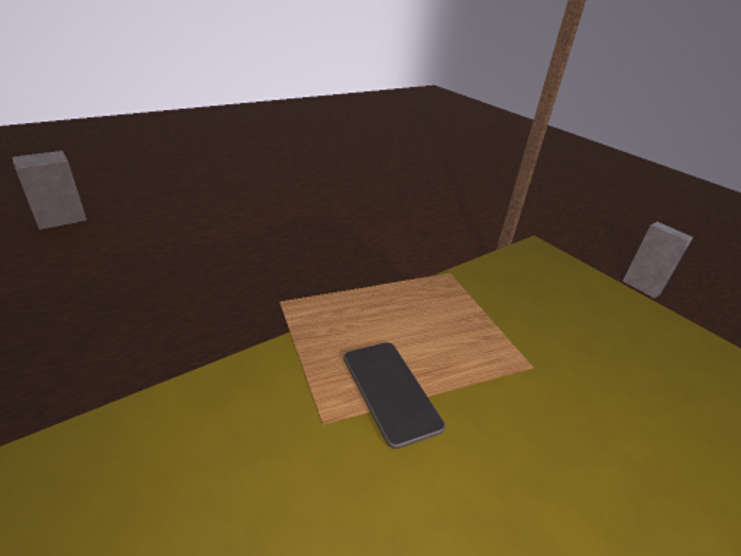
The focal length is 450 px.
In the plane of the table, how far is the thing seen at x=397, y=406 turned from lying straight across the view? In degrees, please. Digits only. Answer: 66
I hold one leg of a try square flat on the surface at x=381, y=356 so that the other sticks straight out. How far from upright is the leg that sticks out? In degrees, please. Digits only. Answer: 0
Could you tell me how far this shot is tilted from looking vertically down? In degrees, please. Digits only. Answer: 55
